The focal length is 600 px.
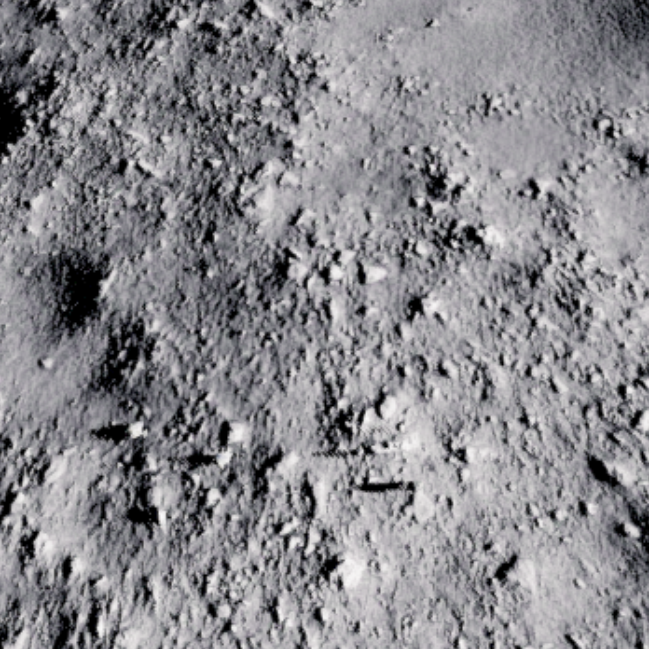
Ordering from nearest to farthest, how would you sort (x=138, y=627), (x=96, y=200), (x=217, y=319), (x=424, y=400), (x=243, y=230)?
(x=138, y=627), (x=424, y=400), (x=217, y=319), (x=243, y=230), (x=96, y=200)

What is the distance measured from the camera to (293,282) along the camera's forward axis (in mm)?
2187

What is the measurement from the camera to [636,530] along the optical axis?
171 cm

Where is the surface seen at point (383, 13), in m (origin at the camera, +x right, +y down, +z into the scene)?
(0.25, -1.44, 2.87)

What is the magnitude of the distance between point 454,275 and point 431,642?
45.5 inches

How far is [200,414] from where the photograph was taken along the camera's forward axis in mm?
1966

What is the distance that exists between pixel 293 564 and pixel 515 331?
1016 mm

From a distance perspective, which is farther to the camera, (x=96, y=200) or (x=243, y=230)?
(x=96, y=200)

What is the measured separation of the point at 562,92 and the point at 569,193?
49 centimetres

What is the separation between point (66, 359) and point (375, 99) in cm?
166

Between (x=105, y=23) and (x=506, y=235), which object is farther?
(x=105, y=23)

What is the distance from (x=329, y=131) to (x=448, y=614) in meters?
1.85

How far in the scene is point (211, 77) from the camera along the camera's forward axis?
286cm

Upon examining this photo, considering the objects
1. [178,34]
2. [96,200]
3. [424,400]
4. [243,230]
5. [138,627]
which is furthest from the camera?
[178,34]

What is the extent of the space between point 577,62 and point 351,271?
4.18 ft

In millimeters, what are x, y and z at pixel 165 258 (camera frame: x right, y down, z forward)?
(-644, -263, 2328)

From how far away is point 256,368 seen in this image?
2.03m

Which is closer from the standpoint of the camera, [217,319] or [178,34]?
[217,319]

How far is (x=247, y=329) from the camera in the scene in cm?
211

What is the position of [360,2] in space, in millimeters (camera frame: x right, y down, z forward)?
(154, -1530, 2942)

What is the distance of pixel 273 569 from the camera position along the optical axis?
1.71 m

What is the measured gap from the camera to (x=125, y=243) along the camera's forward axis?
2.40m

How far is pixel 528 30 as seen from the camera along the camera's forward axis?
8.75 feet
